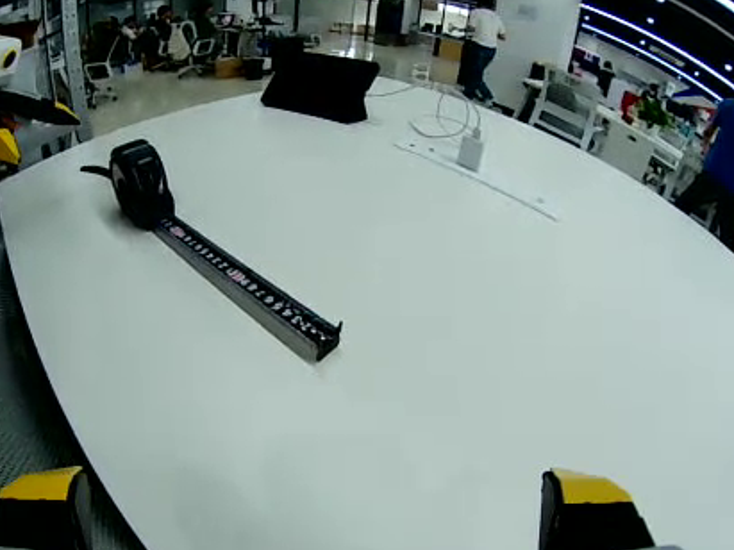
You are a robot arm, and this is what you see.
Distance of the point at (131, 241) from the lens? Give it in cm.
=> It's 33.0 cm away.
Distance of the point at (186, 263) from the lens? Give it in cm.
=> It's 31.7 cm away.
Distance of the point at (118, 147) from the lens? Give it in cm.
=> It's 32.0 cm away.
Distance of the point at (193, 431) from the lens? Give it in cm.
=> It's 19.9 cm away.
